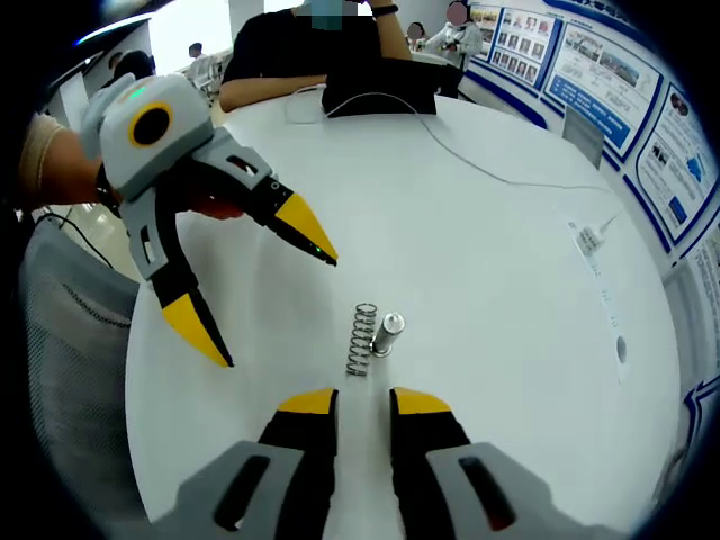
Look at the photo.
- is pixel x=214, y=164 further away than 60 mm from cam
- yes
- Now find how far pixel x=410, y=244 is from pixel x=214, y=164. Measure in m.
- I'd say 0.174 m.
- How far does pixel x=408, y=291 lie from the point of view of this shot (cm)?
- It's about 19.1 cm away.
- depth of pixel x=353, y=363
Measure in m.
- About 0.158 m from the camera.
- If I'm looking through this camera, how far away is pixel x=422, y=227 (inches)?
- Pixel x=422, y=227 sits about 8.9 in away.
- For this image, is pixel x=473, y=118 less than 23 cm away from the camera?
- no
